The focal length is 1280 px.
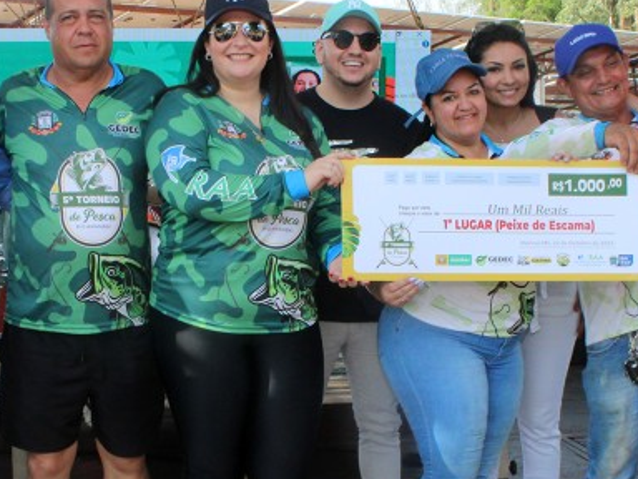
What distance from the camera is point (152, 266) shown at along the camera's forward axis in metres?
4.17

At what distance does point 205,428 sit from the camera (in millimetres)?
3827

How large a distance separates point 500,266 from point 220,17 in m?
1.11

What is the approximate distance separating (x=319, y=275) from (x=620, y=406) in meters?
1.11

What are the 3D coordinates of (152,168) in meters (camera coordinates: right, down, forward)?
(-0.49, -0.21, 3.78)

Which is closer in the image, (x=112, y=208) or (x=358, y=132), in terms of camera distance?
(x=112, y=208)

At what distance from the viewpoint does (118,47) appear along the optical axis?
32.8 ft

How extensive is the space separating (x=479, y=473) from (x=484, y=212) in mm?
829

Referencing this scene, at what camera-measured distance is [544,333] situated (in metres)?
4.44

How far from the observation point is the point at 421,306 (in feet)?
13.1

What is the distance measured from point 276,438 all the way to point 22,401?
2.59 feet

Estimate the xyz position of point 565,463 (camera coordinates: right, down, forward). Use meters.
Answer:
(1.34, 1.22, 7.04)

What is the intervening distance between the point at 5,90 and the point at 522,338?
72.0 inches

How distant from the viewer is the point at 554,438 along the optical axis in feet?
14.9

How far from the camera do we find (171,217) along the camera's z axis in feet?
12.6

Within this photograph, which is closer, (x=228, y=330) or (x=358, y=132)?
(x=228, y=330)

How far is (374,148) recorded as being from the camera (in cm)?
447

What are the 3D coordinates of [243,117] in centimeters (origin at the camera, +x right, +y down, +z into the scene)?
(-23, -36, 387)

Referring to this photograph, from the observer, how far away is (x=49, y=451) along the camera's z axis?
3.91m

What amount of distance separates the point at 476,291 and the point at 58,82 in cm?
143
